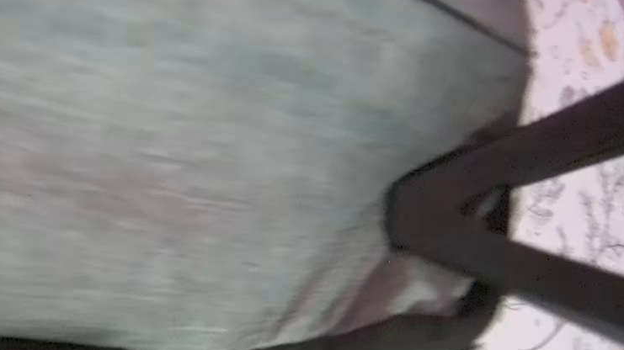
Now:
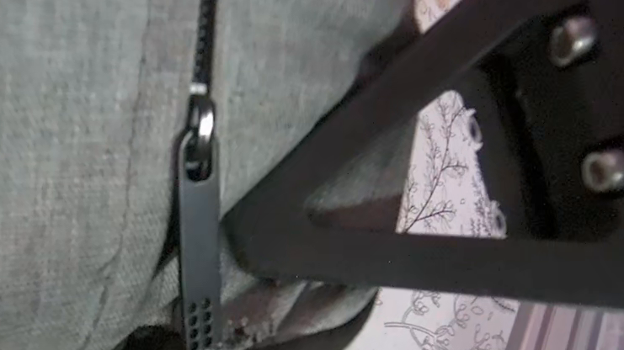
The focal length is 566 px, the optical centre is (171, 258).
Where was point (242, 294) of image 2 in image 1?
moved
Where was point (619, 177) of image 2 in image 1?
moved
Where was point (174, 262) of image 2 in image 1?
moved
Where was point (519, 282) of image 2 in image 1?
moved
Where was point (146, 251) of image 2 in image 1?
moved
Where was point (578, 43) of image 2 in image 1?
moved
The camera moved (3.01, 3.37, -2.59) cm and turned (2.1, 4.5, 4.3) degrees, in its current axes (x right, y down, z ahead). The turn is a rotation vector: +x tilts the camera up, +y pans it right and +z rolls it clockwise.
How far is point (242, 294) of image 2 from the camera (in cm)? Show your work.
Same point in image 1: it moved, so can't triangulate
Depth by eye ≈ 11.0 cm
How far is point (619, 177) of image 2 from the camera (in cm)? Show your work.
Same point in image 1: it moved, so can't triangulate
Depth by eye ≈ 8.3 cm
